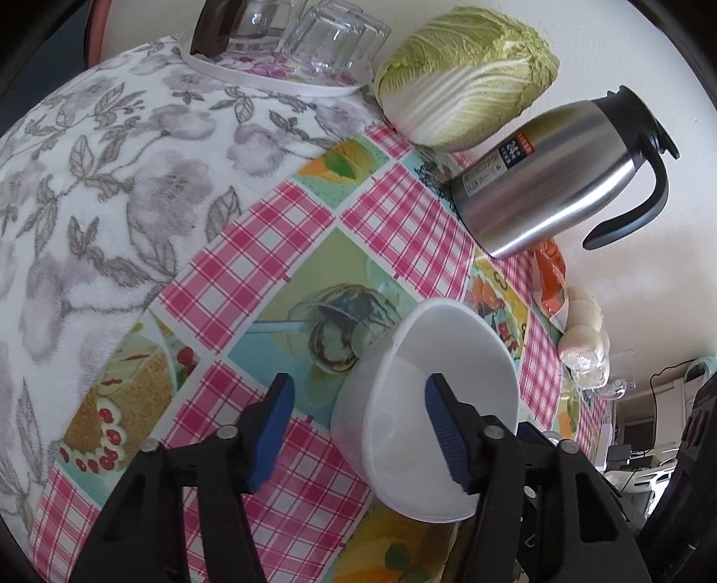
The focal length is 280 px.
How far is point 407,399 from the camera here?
7.06 inches

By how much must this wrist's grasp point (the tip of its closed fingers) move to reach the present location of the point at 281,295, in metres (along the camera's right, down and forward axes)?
(-0.044, -0.042, 0.028)

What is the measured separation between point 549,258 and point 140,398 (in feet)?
1.50

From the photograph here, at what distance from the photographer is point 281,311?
0.16 m

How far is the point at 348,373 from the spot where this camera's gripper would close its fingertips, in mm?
35

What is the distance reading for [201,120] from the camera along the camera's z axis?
0.16m

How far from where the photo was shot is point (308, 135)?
20.9 cm

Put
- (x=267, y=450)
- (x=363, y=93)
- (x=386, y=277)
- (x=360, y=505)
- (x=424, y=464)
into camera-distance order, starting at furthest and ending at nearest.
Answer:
(x=363, y=93) → (x=386, y=277) → (x=424, y=464) → (x=360, y=505) → (x=267, y=450)

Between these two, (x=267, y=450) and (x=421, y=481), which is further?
(x=421, y=481)

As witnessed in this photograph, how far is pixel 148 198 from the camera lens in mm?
128

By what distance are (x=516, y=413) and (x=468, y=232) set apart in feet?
0.70

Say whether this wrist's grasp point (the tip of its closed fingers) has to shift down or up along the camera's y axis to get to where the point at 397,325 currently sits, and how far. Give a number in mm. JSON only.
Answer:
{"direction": "up", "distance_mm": 27}

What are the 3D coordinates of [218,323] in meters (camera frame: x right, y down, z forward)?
(-0.075, 0.008, 0.135)

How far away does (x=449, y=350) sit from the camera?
0.536 feet

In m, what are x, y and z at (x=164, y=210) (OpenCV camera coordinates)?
(-0.120, -0.061, 0.132)

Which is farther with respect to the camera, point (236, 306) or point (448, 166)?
point (448, 166)

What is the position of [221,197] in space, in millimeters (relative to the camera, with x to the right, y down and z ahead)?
(-89, -73, 155)

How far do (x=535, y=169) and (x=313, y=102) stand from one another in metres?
0.24

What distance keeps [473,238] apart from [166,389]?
31.5cm

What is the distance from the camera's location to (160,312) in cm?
12.0

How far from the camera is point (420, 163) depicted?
0.28m

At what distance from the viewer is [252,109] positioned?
18.7 cm

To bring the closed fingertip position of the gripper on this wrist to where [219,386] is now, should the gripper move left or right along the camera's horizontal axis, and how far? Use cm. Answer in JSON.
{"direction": "left", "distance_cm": 7.1}

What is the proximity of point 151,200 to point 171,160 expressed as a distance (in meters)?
0.04

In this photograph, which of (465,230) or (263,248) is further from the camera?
(465,230)

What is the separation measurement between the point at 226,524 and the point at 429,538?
0.638 ft

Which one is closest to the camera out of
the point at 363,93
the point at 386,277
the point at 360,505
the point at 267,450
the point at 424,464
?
the point at 267,450
